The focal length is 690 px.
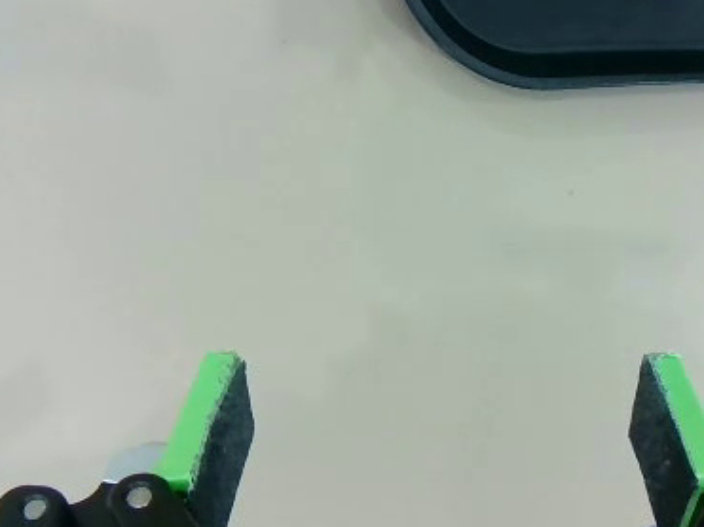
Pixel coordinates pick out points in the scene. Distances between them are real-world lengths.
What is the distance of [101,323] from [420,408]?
13.9cm

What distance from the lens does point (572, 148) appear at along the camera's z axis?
27.4cm

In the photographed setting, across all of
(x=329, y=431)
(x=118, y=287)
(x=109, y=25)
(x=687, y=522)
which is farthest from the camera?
(x=329, y=431)

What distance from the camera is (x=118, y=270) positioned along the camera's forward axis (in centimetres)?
26.2

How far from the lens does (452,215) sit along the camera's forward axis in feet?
0.902

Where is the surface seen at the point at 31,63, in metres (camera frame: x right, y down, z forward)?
(-0.125, -0.073, 0.237)

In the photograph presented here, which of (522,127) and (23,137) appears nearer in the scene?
(23,137)

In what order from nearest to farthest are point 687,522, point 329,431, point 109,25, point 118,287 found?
point 687,522, point 109,25, point 118,287, point 329,431

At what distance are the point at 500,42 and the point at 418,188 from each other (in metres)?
0.066

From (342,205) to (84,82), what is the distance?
11.2cm

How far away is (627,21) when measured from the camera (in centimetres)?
25.8

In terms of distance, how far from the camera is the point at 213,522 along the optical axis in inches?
4.08

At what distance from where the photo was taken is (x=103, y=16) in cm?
23.6

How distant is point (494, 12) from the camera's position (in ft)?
0.821

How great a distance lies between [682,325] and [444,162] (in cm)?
14.7

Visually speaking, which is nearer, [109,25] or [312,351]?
[109,25]

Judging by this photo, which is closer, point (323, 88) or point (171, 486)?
point (171, 486)

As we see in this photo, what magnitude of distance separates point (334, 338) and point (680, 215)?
16.6 centimetres

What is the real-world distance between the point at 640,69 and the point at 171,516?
0.821 feet

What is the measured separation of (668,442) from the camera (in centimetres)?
10.6

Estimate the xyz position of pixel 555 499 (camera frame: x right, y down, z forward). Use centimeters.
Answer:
(9.9, 12.0, 32.1)

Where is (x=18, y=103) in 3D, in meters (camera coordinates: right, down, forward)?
(-0.131, -0.059, 0.240)

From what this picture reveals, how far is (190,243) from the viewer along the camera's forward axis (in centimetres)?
26.3
